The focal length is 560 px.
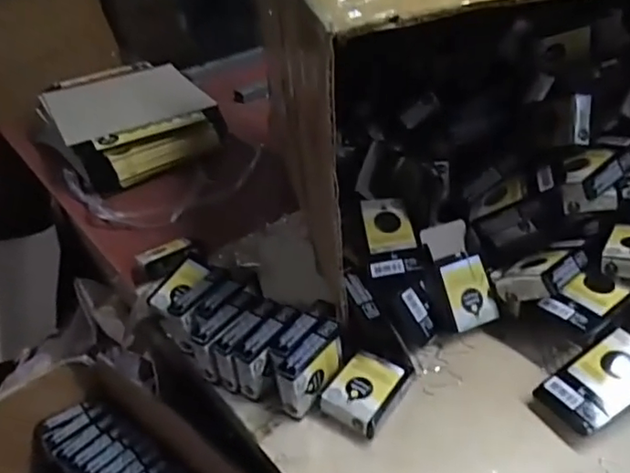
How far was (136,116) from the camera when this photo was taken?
882 mm

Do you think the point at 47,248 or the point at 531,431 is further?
the point at 47,248

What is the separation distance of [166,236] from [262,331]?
296 millimetres

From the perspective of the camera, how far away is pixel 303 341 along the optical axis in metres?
0.480

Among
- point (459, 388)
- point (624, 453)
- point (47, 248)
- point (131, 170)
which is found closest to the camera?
point (624, 453)

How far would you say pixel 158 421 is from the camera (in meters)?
0.601

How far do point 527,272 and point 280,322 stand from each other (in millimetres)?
227

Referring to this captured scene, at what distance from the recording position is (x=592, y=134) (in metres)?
0.537

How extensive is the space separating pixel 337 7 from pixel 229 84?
2.550ft

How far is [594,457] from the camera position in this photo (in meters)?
0.422

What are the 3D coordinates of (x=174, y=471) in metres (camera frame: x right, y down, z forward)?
(-0.143, 0.240, 0.573)

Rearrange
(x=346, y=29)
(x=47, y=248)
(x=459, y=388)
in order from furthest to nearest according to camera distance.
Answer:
1. (x=47, y=248)
2. (x=459, y=388)
3. (x=346, y=29)

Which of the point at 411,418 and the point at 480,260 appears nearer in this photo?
the point at 411,418

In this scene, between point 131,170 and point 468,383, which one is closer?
point 468,383

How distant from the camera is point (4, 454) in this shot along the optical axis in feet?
2.033

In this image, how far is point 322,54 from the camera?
367 millimetres

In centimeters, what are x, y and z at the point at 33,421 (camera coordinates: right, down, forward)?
(-31.6, 20.7, 62.9)

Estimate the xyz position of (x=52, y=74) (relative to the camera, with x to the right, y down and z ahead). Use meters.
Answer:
(-0.549, -0.339, 1.173)

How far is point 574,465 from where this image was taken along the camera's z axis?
41.5 centimetres

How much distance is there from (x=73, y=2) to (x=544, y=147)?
103.4 cm

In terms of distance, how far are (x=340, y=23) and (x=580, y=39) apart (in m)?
0.398

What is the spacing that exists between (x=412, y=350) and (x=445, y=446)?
10.3 centimetres

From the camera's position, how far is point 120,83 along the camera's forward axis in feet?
3.323
